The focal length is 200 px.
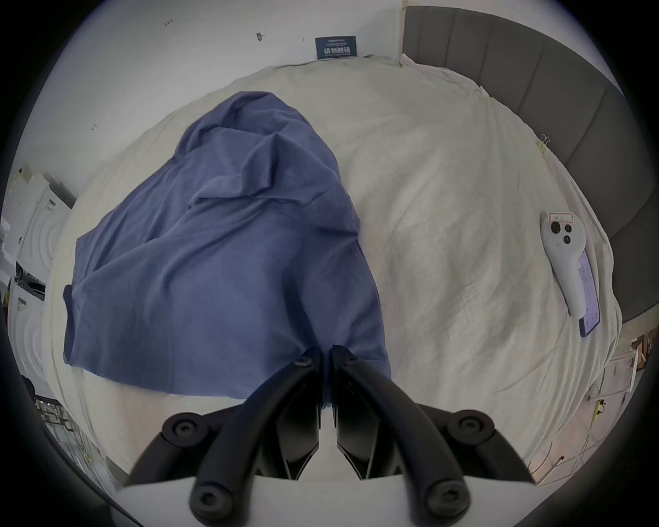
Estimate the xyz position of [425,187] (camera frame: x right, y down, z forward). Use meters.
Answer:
(0.093, -0.075, 0.166)

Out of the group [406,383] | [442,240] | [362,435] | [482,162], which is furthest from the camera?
[482,162]

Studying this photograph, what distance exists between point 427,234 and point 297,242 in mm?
107

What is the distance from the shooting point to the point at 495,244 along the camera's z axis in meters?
0.14

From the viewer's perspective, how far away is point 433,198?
0.16m

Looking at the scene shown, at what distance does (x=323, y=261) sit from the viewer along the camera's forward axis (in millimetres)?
136

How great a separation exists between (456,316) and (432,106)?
32.6 centimetres

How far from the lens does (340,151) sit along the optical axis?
0.19 metres

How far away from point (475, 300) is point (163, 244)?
28.6 centimetres

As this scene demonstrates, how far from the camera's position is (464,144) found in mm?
184

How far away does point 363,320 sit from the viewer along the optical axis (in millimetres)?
128

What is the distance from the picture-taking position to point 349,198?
0.16 metres

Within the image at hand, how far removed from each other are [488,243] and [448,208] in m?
0.05

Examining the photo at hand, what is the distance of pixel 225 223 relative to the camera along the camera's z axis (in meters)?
0.15

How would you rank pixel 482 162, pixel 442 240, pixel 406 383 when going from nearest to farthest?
pixel 406 383 → pixel 442 240 → pixel 482 162

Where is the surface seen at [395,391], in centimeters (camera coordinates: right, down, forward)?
(2.4, 4.8, 6.0)

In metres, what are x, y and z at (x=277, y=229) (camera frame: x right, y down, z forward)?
(-0.041, -0.027, 0.147)

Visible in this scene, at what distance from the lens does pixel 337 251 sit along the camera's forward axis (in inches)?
5.53

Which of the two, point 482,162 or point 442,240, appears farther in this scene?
point 482,162

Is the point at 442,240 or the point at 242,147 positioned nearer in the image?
the point at 442,240

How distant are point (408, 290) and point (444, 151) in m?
0.18

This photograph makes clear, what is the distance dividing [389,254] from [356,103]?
26.0 centimetres

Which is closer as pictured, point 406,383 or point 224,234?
point 406,383
